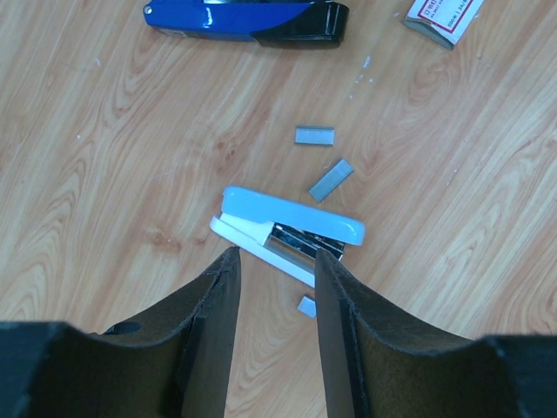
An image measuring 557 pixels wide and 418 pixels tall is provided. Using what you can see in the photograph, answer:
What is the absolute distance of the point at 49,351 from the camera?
1.28 inches

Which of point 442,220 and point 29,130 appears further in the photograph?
point 29,130

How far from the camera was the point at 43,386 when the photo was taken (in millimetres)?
31

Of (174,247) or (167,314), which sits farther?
(174,247)

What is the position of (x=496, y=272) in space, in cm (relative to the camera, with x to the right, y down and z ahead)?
(15.4, 4.4, 26.2)

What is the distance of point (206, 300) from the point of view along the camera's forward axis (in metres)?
0.091

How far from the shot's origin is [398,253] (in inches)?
10.80

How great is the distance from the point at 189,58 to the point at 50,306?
248mm

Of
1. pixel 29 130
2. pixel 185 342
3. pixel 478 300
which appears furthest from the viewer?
pixel 29 130

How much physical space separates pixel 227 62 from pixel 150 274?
18.3 centimetres

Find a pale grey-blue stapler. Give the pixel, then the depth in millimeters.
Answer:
(291,218), 258 millimeters

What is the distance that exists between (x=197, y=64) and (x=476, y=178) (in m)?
0.226

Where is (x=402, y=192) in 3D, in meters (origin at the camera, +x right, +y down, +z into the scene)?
(0.090, -0.012, 0.272)

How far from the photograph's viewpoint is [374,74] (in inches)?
10.73

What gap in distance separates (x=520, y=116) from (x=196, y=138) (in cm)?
23.6

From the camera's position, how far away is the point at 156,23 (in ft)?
0.903

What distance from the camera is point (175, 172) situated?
305 mm

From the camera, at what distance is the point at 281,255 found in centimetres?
26.2
